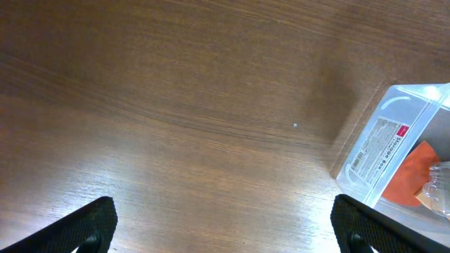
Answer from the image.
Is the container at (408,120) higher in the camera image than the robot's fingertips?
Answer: Yes.
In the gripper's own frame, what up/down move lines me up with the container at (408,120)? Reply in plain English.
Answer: The gripper should go 29 millimeters down.
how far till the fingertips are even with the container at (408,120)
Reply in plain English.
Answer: About 153 millimeters, forward only.
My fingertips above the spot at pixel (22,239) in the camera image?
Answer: Yes.
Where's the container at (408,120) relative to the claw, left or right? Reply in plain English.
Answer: Looks like right.
